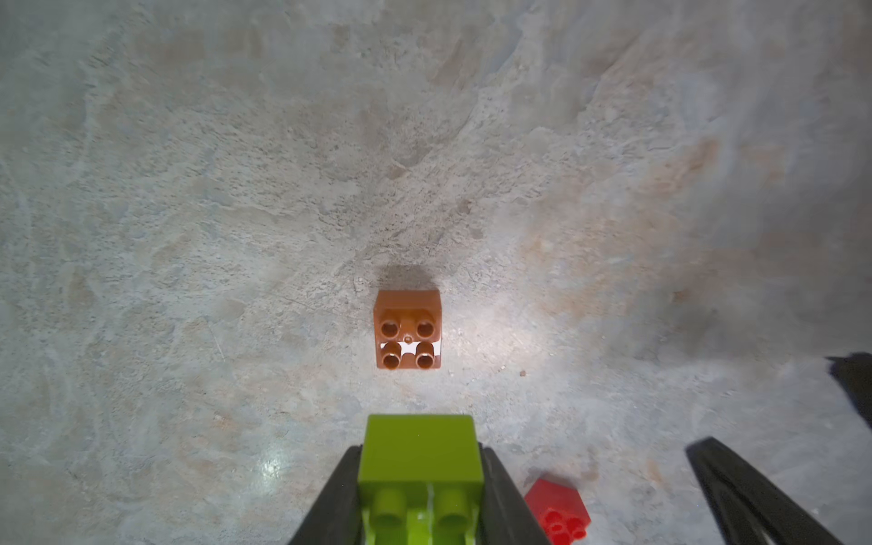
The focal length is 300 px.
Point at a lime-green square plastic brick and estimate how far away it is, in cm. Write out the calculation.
Position in the image: (422, 475)
Edge pixels: (358, 480), (483, 480)
Span in the image = 483 - 358 = 125 px
Actual span: about 3.2 cm
Depth = focal length * actual span / span in the image = 300 * 3.2 / 125 = 7.7 cm
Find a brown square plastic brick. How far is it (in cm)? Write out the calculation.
Position in the image: (407, 313)
Edge pixels: (374, 329), (441, 329)
Span in the image = 441 - 374 = 67 px
Actual span: about 3.0 cm
Depth = focal length * actual span / span in the image = 300 * 3.0 / 67 = 13.4 cm
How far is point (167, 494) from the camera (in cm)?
20.5
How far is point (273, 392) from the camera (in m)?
0.173
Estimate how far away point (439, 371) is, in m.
0.168
